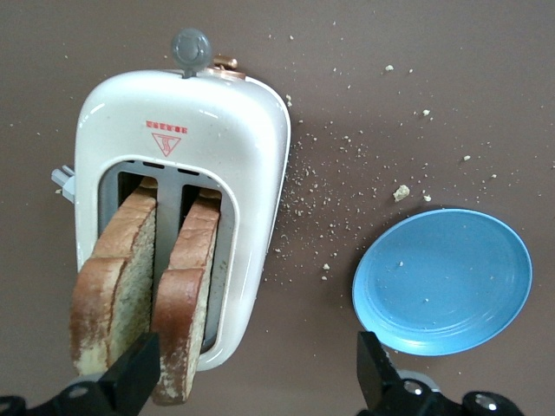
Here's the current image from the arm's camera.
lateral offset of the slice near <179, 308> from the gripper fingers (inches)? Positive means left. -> +1.5
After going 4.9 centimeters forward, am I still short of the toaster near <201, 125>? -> no
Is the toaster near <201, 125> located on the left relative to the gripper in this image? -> yes
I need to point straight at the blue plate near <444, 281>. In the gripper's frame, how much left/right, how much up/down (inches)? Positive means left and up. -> -8.1, -1.6
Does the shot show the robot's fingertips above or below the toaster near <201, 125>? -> below
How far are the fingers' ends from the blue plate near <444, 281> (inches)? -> 12.3
